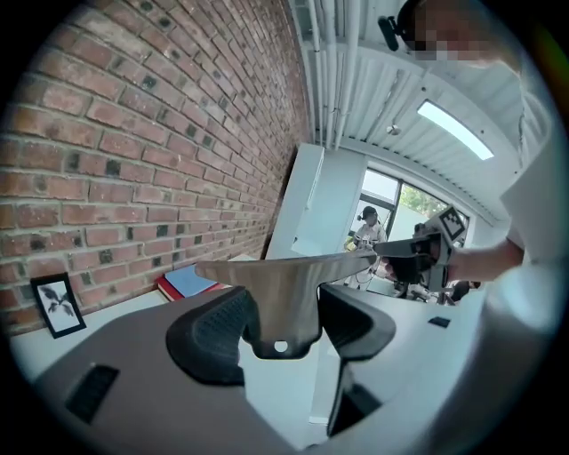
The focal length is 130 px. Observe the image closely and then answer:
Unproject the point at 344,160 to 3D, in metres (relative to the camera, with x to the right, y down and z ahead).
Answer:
(1.161, -1.218, 2.267)

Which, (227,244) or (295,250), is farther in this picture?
(295,250)

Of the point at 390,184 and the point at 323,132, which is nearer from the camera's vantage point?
the point at 323,132

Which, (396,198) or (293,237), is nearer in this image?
(293,237)

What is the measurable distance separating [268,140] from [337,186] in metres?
1.875

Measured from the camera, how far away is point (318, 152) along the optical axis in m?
1.253

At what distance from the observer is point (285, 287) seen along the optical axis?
83 mm

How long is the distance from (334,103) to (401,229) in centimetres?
277.5

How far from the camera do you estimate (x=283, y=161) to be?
1181 mm

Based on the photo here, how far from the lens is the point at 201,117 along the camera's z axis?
1.122 feet

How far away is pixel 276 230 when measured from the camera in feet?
4.562

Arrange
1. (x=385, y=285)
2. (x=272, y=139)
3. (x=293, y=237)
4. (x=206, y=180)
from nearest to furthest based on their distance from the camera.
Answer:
1. (x=206, y=180)
2. (x=272, y=139)
3. (x=293, y=237)
4. (x=385, y=285)

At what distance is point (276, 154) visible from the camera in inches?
39.54

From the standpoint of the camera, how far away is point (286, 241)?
1377 mm

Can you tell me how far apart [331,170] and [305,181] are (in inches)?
53.16

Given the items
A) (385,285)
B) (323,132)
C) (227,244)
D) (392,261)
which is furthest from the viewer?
(385,285)

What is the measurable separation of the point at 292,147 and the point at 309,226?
148.6 cm

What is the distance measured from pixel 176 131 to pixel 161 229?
0.318 m

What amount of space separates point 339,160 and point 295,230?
1.829m

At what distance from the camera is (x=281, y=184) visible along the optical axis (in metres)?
1.339

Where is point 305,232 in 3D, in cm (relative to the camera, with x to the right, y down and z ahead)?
(41.3, 14.5, 245.8)

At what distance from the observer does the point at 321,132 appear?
180.2 cm

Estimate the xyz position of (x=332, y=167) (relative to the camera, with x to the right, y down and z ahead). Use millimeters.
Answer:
(912, -1067, 2308)
